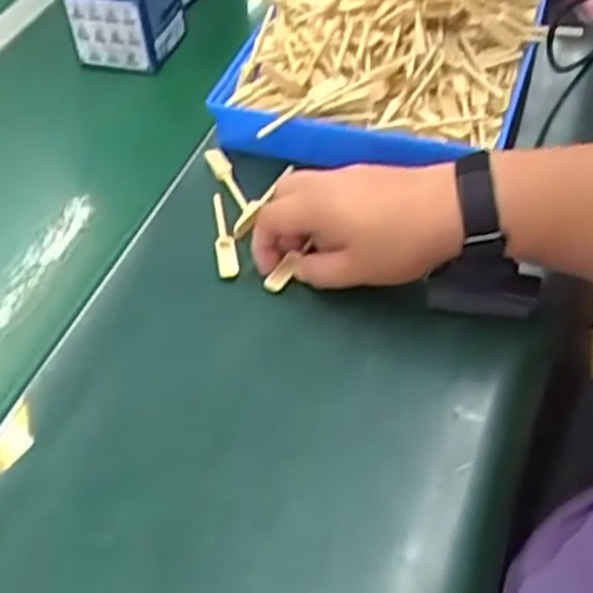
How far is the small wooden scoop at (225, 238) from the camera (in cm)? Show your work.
Edge pixels: (217, 192), (230, 279)
Real span ≈ 6.5 cm
Span in pixels = √((230 − 217)² + (279 − 192)²) = 88 px
Focal length ≈ 810 px
Depth = focal length × real span / span in pixels = 810 × 6.5 / 88 = 59.8 cm
